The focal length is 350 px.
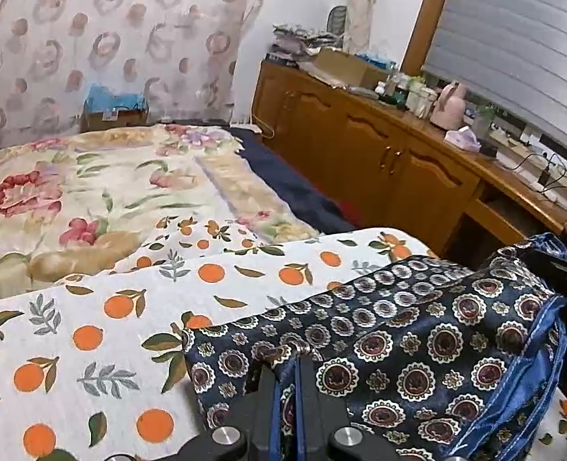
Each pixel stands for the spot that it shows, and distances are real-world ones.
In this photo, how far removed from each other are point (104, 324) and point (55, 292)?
48 millimetres

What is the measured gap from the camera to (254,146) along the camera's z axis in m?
1.22

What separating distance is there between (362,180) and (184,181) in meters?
0.88

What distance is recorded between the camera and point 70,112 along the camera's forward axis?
144.5 cm

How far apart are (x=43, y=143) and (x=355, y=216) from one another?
4.231 feet

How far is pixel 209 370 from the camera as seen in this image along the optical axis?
0.539 ft

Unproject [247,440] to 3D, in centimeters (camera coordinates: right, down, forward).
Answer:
(-0.9, 4.9, 7.1)

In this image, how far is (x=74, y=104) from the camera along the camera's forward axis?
1.44 meters

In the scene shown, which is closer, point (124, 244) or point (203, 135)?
point (124, 244)

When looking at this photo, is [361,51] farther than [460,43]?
Yes

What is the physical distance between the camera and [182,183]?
2.803 ft

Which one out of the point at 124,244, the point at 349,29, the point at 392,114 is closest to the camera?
the point at 124,244

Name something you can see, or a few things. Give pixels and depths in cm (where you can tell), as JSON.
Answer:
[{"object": "orange-print sheet", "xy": [30, 357], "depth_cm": 15.9}, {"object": "navy patterned garment", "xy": [416, 350]}]

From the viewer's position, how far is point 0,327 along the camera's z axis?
165 millimetres

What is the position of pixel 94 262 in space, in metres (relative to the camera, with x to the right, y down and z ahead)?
(-0.323, 0.045, 0.535)

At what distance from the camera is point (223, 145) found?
1.14 m

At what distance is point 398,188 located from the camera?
4.472 ft

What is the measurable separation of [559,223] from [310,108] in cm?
123.3
